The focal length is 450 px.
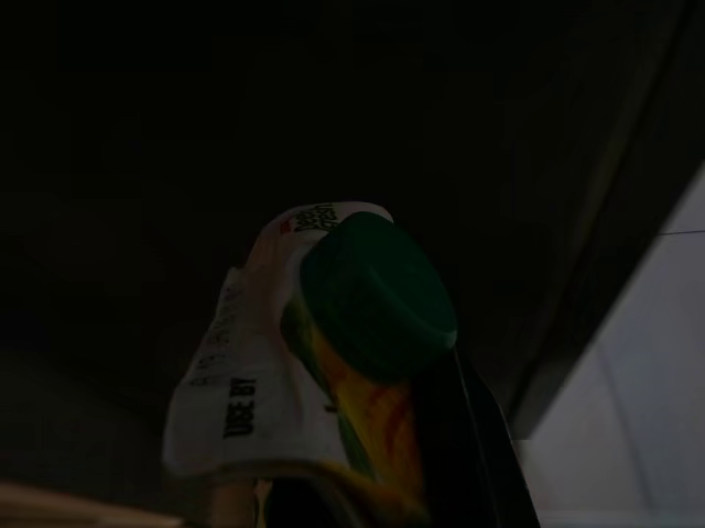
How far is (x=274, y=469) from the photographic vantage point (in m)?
0.08

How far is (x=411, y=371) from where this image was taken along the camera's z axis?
69mm

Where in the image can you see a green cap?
[377, 295]

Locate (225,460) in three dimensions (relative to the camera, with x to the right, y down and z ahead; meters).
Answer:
(-0.023, 0.035, 0.080)

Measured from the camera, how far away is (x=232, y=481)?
0.08m

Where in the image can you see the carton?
[264,374]

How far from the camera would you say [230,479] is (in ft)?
0.26

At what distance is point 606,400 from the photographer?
728 millimetres

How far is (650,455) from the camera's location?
0.67 metres

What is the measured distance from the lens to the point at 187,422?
8.6 cm

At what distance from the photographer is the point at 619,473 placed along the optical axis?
66.4 cm
